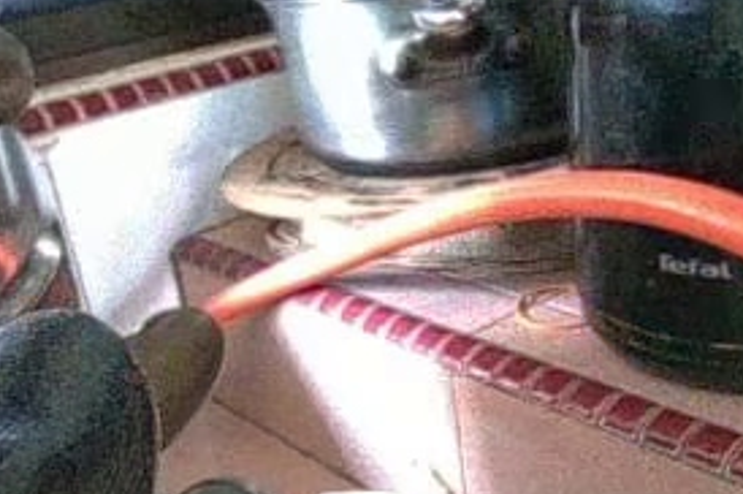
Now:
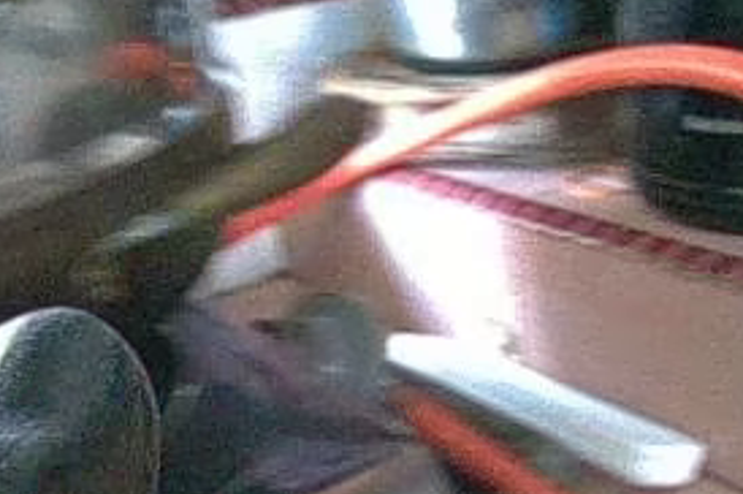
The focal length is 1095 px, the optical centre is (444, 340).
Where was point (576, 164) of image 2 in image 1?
[528, 279]
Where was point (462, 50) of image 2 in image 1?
[387, 149]
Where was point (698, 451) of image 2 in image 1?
out of view
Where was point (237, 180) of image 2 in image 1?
hidden
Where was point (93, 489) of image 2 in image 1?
on the gripper
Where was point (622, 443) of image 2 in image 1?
out of view
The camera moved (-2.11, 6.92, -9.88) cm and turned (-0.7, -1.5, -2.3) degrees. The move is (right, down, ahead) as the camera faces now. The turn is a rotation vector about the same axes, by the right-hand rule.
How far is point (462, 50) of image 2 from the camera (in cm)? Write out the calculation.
Match in image 1: (387, 149)
Lens distortion: small
With the camera's turn undone = (387, 149) rotated by (0.7, 1.5, 2.3) degrees = (424, 134)
Parallax in y = 134 − 50 = 84 px
Pixels from centre = 134 − 340 = -206 px
Depth = (focal length × move down − pixels from centre × move ahead) / parallax = (1095 × 6.92 − (-206) × (-9.88)) / 84 = (7577.4 − 2035.28) / 84 = 5542.12 / 84 = 66.0 cm
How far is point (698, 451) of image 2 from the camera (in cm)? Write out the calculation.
Match in image 1: out of view, so can't triangulate
Depth by eye ≈ 51.4 cm
